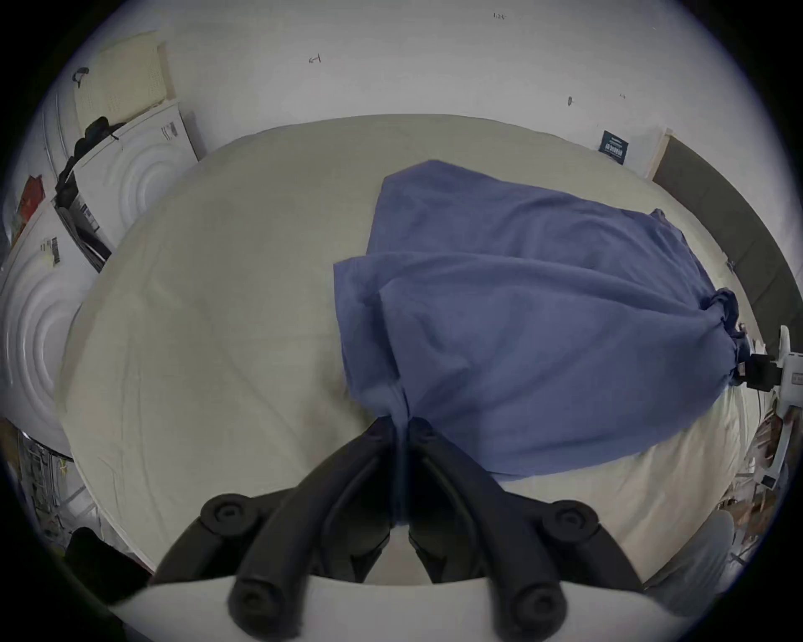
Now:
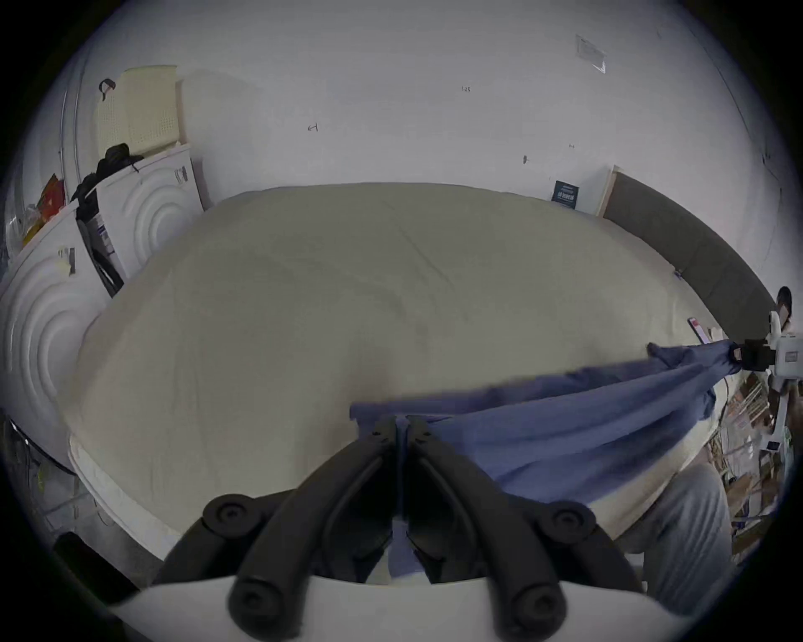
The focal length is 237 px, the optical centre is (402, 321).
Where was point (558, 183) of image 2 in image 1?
[607, 134]
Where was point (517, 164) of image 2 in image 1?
[560, 106]
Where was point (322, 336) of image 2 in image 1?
[270, 333]
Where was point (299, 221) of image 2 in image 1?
[286, 159]
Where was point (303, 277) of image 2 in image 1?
[267, 232]
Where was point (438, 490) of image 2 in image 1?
on the gripper
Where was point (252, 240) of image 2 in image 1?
[227, 188]
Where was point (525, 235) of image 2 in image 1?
[580, 183]
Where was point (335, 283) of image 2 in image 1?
[305, 237]
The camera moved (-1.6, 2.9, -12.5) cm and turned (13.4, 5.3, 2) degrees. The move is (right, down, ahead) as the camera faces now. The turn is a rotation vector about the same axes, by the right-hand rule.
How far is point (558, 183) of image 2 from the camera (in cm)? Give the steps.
Same point in image 1: (607, 134)
Lens distortion: too large to triangulate
Depth by eye ~ 92.5 cm
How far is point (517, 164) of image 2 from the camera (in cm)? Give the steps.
Same point in image 1: (560, 106)
Lens distortion: too large to triangulate
Depth by eye ~ 88.1 cm
